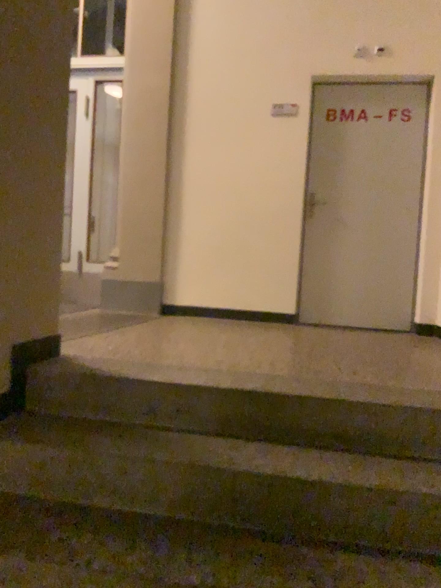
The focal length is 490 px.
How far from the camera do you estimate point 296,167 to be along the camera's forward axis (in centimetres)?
404

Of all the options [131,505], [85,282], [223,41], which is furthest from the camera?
[85,282]

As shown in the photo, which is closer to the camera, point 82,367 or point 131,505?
point 131,505

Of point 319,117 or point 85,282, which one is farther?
point 85,282

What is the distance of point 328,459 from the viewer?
149 centimetres

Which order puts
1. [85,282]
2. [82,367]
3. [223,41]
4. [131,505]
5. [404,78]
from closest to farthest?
1. [131,505]
2. [82,367]
3. [404,78]
4. [223,41]
5. [85,282]

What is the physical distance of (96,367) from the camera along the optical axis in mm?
1896

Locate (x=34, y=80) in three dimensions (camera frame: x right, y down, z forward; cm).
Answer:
(-66, -74, 175)

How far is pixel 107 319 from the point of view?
11.8 feet

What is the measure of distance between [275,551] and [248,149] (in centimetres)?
338

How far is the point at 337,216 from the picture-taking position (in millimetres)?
4102

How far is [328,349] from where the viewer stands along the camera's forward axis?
104 inches

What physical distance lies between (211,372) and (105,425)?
49 centimetres

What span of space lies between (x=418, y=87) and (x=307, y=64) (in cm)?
89

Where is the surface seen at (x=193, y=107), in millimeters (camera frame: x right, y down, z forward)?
(-225, -1518, 4180)

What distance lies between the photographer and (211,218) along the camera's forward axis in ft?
13.7

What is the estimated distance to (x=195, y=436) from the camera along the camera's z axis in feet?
5.27

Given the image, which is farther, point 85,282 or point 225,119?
point 85,282

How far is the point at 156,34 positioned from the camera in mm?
4133

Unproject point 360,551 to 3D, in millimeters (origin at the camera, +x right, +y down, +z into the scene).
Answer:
(367, 687, 1288)

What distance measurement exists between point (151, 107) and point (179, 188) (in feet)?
2.30

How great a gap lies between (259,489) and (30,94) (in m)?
1.51

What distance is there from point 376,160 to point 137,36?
87.7 inches
